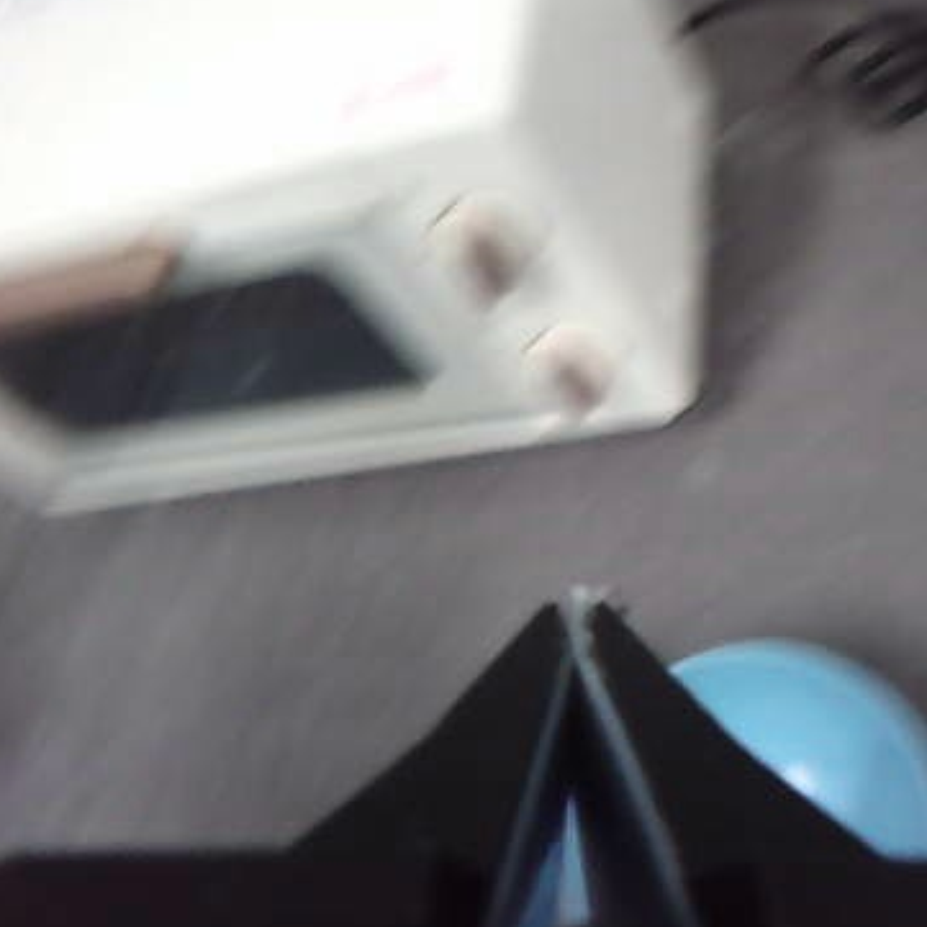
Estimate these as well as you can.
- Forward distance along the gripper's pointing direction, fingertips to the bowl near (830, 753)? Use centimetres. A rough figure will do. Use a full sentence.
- Along where the gripper points, the separation between its tips and the bowl near (830, 753) is 21 centimetres.
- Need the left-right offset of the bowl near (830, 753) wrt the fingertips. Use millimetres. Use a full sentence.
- Centering the tool tip on the bowl near (830, 753) calls for a sideways translation of 85 millimetres right.
